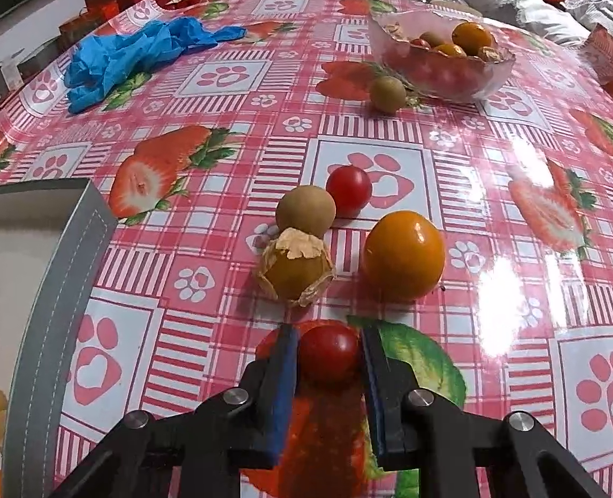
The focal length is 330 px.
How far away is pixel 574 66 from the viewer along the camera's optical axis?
0.32 meters

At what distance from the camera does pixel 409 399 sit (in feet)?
0.24

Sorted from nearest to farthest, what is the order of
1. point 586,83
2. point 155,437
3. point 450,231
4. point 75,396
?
point 155,437 < point 75,396 < point 450,231 < point 586,83

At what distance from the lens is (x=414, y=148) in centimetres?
19.3

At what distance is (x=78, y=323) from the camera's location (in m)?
0.13

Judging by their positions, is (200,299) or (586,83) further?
(586,83)

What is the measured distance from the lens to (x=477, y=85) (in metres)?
0.20

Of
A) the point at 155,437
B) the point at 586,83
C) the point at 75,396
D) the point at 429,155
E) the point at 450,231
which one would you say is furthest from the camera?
the point at 586,83

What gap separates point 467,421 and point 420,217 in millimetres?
82

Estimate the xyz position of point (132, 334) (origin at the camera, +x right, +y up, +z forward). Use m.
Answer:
(-0.080, -0.038, 0.132)

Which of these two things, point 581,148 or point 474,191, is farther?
point 581,148

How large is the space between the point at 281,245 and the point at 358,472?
0.09 m

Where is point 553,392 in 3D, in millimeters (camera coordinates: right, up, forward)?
(108, -65, 106)

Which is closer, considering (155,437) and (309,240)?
(155,437)

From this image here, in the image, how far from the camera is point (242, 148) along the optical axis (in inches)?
7.76

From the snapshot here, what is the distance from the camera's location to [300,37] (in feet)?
1.01

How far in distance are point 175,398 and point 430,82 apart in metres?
0.25

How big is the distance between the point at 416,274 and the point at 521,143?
6.59 inches

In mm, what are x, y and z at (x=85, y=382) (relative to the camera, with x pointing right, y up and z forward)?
(-103, -61, 118)

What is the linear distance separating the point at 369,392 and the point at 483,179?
0.498 ft

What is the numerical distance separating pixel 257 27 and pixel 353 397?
405 mm

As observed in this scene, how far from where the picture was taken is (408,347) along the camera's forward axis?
0.12m

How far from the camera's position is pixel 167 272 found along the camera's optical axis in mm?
149
